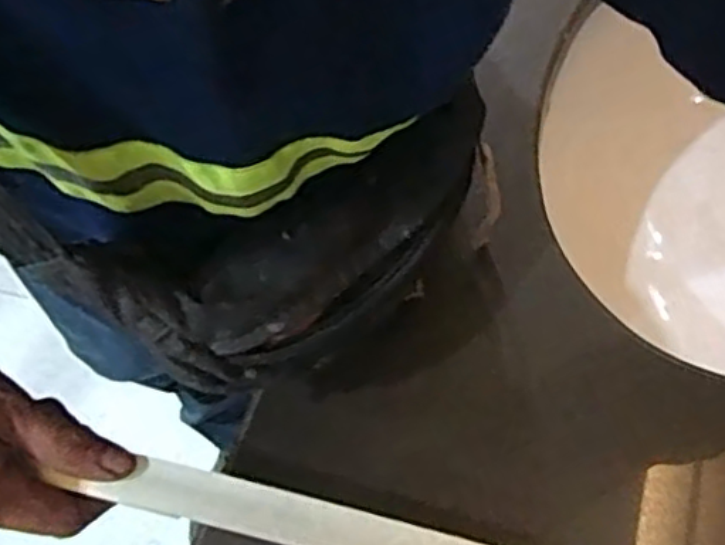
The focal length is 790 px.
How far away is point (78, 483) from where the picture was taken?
41.0 centimetres

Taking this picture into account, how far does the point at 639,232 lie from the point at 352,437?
0.37 metres

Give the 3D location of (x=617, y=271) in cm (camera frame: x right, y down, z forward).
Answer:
(22.7, -0.1, 66.4)

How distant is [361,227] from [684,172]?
437mm

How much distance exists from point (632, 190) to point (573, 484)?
14.16 inches

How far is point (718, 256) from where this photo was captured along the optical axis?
677mm

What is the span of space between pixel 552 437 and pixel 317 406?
0.14 m

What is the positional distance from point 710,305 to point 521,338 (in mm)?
271

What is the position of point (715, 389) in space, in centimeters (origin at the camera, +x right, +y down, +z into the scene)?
(25.6, 8.4, 52.3)

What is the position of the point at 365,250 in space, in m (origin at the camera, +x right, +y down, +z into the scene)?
(0.005, -0.010, 0.400)

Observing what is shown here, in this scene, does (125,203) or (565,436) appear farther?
(565,436)

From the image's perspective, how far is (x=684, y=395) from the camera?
0.53 metres

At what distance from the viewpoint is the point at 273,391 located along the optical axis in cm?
47.0

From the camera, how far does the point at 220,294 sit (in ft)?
1.20

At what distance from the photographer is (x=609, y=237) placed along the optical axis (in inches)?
26.48

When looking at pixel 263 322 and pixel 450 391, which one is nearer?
pixel 263 322

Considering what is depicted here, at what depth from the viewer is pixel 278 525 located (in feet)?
1.28

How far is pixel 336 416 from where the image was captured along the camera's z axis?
460 mm

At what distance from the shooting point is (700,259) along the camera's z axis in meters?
0.67

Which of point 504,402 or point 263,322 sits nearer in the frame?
point 263,322
